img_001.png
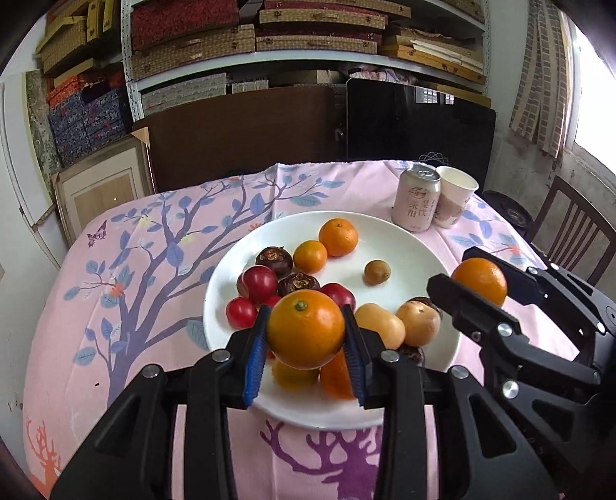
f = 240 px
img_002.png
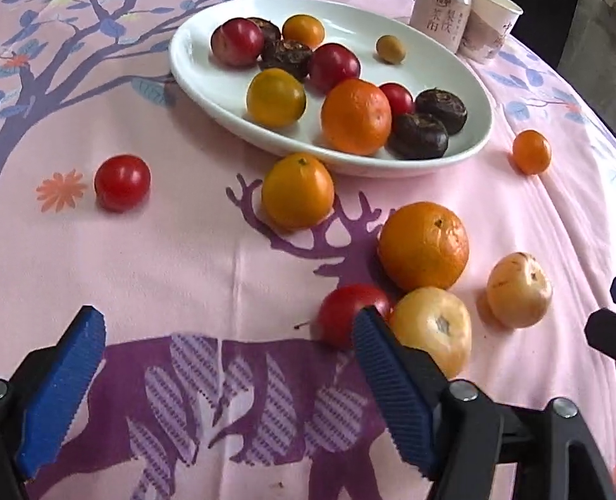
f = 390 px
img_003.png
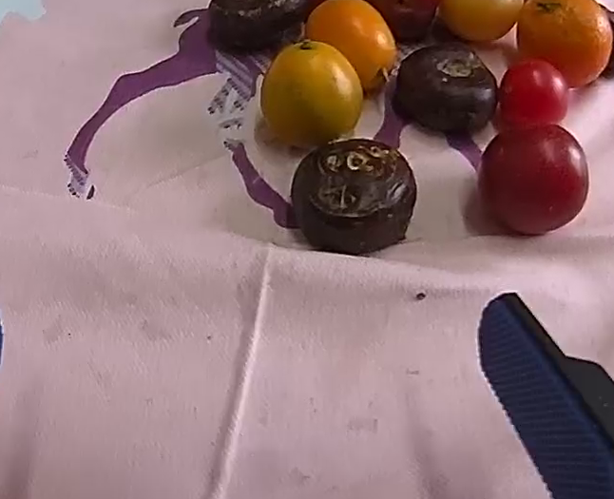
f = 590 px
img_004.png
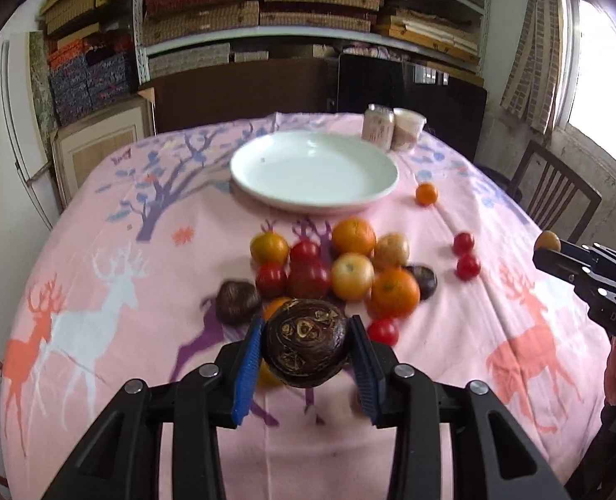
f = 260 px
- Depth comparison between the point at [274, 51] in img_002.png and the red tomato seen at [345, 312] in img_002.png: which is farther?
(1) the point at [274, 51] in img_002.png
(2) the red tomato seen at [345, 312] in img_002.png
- 1
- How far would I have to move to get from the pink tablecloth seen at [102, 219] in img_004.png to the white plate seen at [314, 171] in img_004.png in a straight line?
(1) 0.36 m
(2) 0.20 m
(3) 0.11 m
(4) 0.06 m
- 1
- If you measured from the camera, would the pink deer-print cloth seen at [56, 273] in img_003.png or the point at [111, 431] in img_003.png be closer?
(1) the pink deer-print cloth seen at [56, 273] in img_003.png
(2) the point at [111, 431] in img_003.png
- 2
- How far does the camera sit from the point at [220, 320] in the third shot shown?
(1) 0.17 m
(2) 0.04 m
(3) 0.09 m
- 1
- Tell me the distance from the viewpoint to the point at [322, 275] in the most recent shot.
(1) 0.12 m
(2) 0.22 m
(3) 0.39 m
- 2
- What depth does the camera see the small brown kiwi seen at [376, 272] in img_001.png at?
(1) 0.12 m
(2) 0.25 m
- 2
